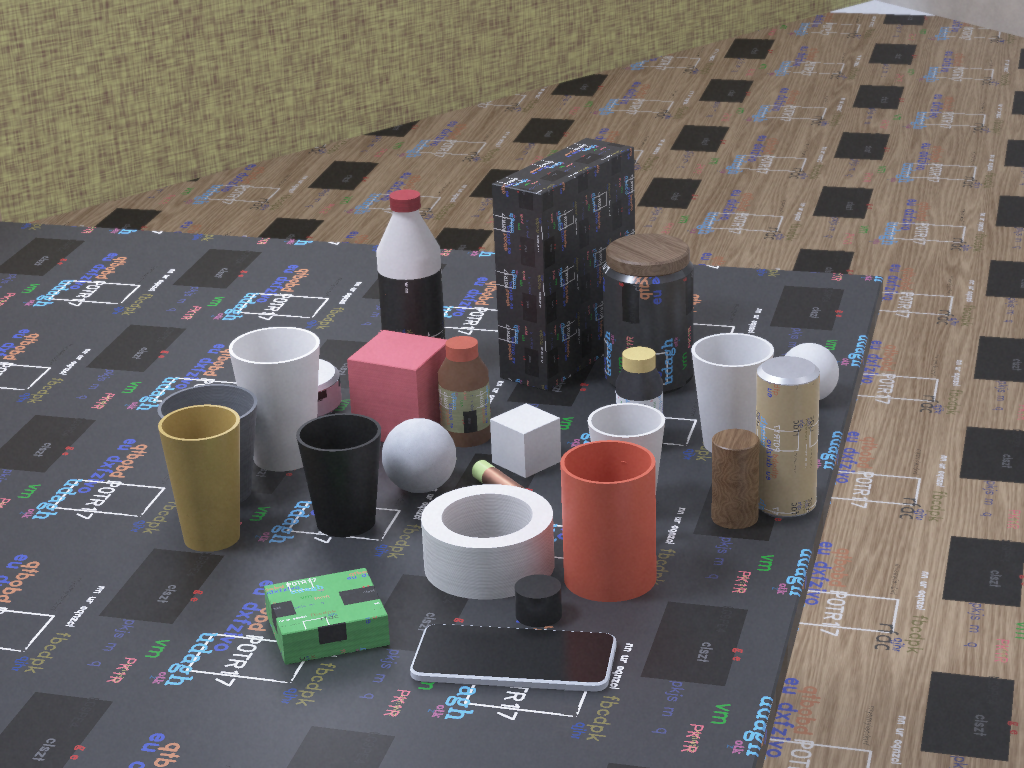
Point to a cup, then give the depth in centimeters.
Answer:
(728, 381), 185.4 centimeters

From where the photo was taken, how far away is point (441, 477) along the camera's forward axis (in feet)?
6.00

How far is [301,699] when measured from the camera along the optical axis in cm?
156.2

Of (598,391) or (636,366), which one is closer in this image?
(636,366)

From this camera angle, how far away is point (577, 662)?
157.9 centimetres

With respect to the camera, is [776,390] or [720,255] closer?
[776,390]

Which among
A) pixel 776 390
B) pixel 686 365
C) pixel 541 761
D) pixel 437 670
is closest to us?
pixel 541 761

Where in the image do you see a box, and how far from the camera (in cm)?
(396, 379), 191.2 cm

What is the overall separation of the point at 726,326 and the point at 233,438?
25.02 inches

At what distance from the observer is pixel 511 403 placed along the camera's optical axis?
2.02 meters

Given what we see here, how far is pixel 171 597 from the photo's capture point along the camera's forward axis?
5.595 ft

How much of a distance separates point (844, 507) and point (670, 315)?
149.9 cm

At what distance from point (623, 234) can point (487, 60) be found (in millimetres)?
3426

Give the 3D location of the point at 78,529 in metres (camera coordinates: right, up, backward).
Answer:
(-0.381, -0.128, -1.817)

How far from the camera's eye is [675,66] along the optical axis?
5708mm

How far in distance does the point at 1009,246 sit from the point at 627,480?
9.746 ft

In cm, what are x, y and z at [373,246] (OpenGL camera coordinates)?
(-16.2, 16.0, -241.1)

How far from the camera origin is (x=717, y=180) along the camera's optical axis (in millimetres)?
4857

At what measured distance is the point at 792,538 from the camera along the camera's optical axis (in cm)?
175.6
